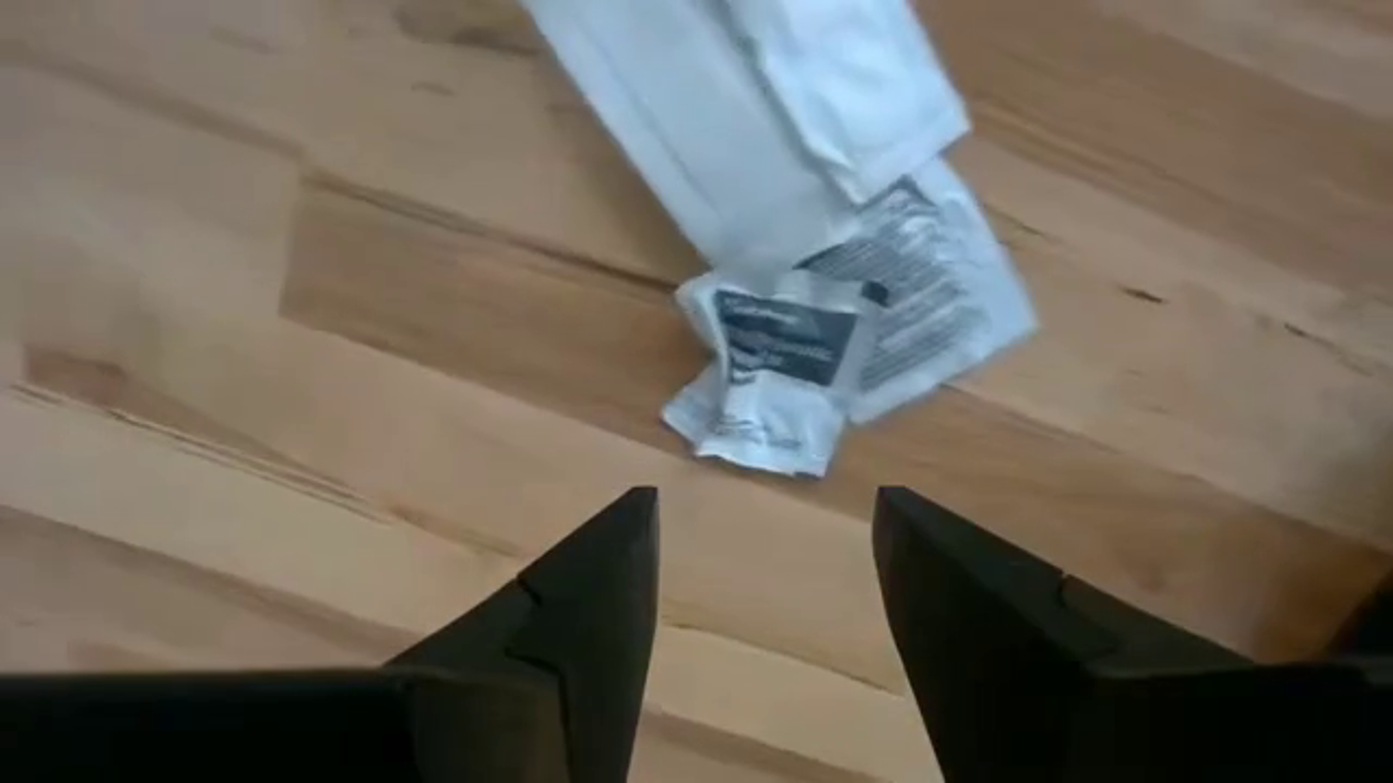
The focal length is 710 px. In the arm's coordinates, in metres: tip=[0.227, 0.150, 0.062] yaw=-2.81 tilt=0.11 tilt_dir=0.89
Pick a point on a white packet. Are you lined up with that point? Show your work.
White packet: pixel (786, 327)
Spot straight below the gripper: (779, 361)
Gap right in the image ≈ 0.002 m
Gap up in the image ≈ 0.008 m
Image right, in the arm's axes = (cos(yaw), sin(yaw)) = (cos(-2.81), sin(-2.81)) = (-0.946, -0.326)
Image up, in the arm's axes = (-sin(yaw), cos(yaw)) = (0.326, -0.946)
Move = gap right * image right + gap up * image up = 0.002 * (-0.946, -0.326) + 0.008 * (0.326, -0.946) = (0.001, -0.008) m
New position = tip + move = (0.227, 0.150) + (0.001, -0.008) = (0.228, 0.142) m
Distance to move = sqrt(0.001^2 + (-0.008)^2) = 0.008 m
Lined up (within 0.02 m)? 0.008 < 0.02, so yes
